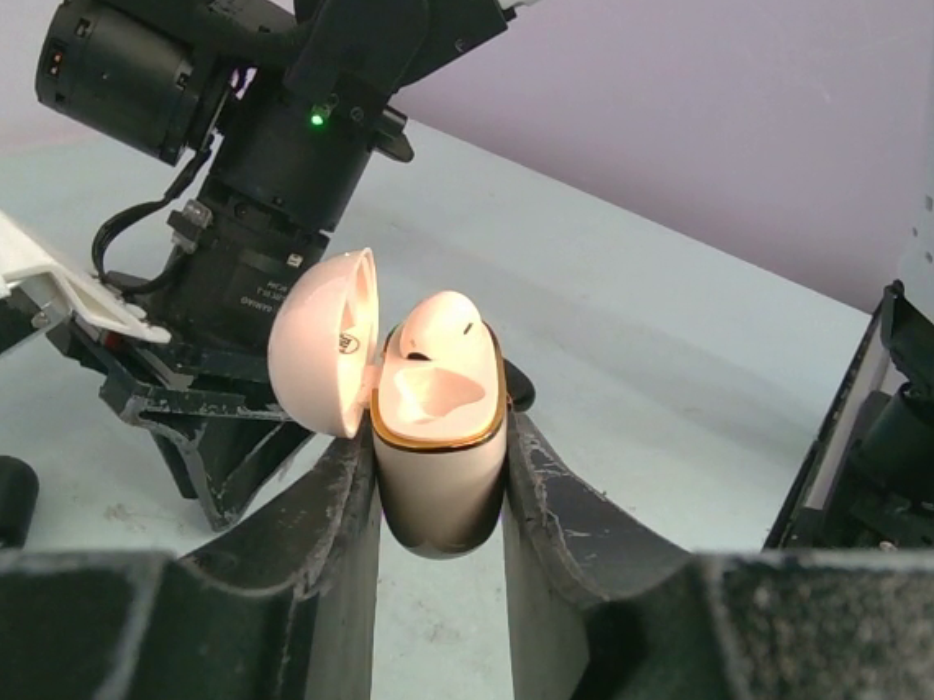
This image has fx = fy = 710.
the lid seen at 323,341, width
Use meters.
0.018
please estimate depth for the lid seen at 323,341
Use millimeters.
110
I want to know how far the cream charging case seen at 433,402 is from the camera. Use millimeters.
116
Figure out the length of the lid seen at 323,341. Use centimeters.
3.0
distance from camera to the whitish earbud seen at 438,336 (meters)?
0.123
